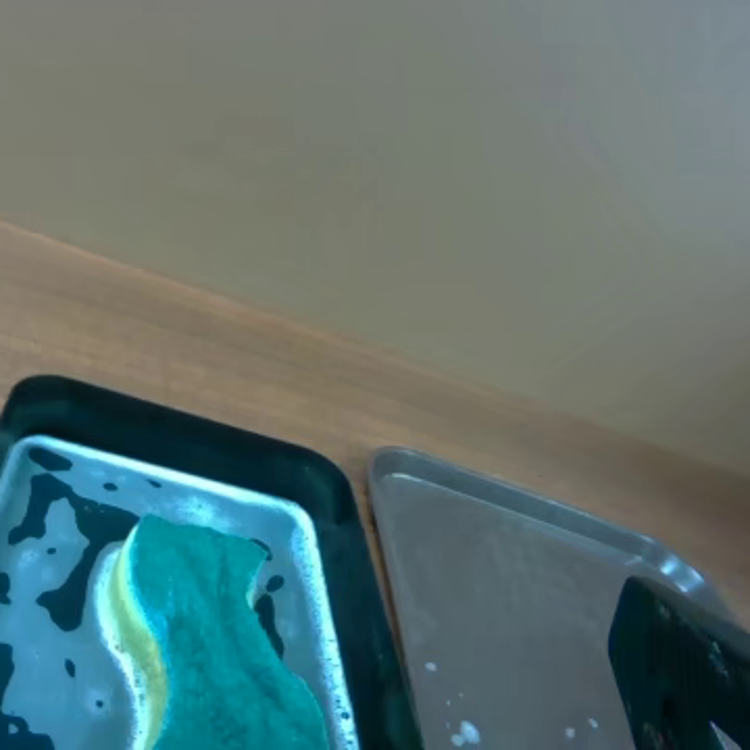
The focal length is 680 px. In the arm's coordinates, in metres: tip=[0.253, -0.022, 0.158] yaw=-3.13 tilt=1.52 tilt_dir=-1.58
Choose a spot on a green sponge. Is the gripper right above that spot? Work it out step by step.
Green sponge: pixel (226, 698)
Where the gripper would land: below the image
Gap right in the image ~ 0.043 m
Gap up in the image ~ 0.092 m
Image right, in the arm's axes = (cos(yaw), sin(yaw)) = (cos(-3.13), sin(-3.13)) = (-1.000, -0.012)
Image up, in the arm's axes = (-sin(yaw), cos(yaw)) = (0.012, -1.000)
Move = gap right * image right + gap up * image up = 0.043 * (-1.000, -0.012) + 0.092 * (0.012, -1.000) = (-0.042, -0.093) m
New position = tip + move = (0.253, -0.022) + (-0.042, -0.093) = (0.211, -0.115) m
Distance to move = sqrt((-0.042)**2 + (-0.093)**2) = 0.102 m
Lined up (within 0.02 m)? 0.102 >= 0.02, so no
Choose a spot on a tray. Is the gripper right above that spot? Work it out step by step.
Tray: pixel (509, 565)
Where the gripper would land: below the image
Gap right in the image ~ 0.243 m
Gap up in the image ~ 0.265 m
Image right, in the arm's axes = (cos(yaw), sin(yaw)) = (cos(-3.13), sin(-3.13)) = (-1.000, -0.012)
Image up, in the arm's axes = (-sin(yaw), cos(yaw)) = (0.012, -1.000)
Move = gap right * image right + gap up * image up = 0.243 * (-1.000, -0.012) + 0.265 * (0.012, -1.000) = (-0.240, -0.268) m
New position = tip + move = (0.253, -0.022) + (-0.240, -0.268) = (0.013, -0.290) m
Distance to move = sqrt((-0.240)**2 + (-0.268)**2) = 0.360 m
Lined up (within 0.02 m)? 0.360 >= 0.02, so no
